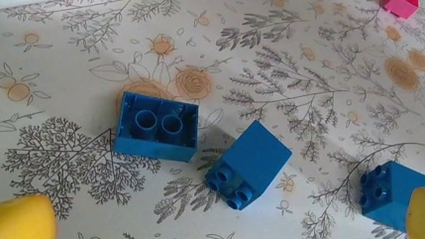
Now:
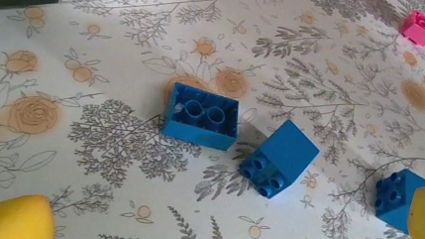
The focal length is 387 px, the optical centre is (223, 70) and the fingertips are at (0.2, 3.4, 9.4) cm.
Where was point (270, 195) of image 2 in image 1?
[241, 207]
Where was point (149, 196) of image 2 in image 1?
[100, 225]
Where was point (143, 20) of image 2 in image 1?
[89, 22]
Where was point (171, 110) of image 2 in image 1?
[120, 124]
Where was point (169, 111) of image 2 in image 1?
[119, 125]
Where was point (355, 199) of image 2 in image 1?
[338, 198]
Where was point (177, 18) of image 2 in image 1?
[130, 16]
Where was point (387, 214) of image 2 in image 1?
[374, 212]
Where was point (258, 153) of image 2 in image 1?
[221, 163]
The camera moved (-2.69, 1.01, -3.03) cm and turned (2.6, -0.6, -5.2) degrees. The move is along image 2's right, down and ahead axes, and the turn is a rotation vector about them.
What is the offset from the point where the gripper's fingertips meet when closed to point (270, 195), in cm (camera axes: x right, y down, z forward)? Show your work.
In image 1: (241, 207)
Lens distortion: small
With the camera's turn undone = (241, 207) rotated by (-2.6, 0.6, 5.2) degrees = (232, 228)
Shift in x = 232 - 270 = -38 px
Pixels from centre = 232 - 223 = 9 px
Depth = (focal length * move right - pixels from centre * move ahead) / shift = (387 * (-2.69) - 9 * (-3.03)) / (-38) = (-1041.03 - (-27.27)) / (-38) = -1013.76 / (-38) = 26.7 cm
Right of the camera = (x - centre x) * depth / focal length = (270 - 223) * 26.7 / 387 = 3.2 cm
Down from the camera = (y - centre y) * depth / focal length = (195 - 70) * 26.7 / 387 = 8.6 cm
Offset = (right, down, depth) - fingertips = (3.2, 8.6, 26.7) - (0.2, 3.4, 9.4) = (3.0, 5.2, 17.3) cm
Between the fingers? no
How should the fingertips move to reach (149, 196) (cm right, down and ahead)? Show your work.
In image 1: (100, 225)
Lens distortion: small
With the camera's turn undone = (100, 225) rotated by (-2.6, 0.6, 5.2) degrees = (88, 233)
Shift in x = 88 - 149 = -61 px
Pixels from centre = 88 - 223 = -135 px
Depth = (focal length * move right - pixels from centre * move ahead) / shift = (387 * (-2.69) - (-135) * (-3.03)) / (-61) = (-1041.03 - 409.05) / (-61) = -1450.08 / (-61) = 23.8 cm
Right of the camera = (x - centre x) * depth / focal length = (149 - 223) * 23.8 / 387 = -4.6 cm
Down from the camera = (y - centre y) * depth / focal length = (196 - 70) * 23.8 / 387 = 7.7 cm
Offset = (right, down, depth) - fingertips = (-4.6, 7.7, 23.8) - (0.2, 3.4, 9.4) = (-4.8, 4.3, 14.4) cm
Between the fingers? no
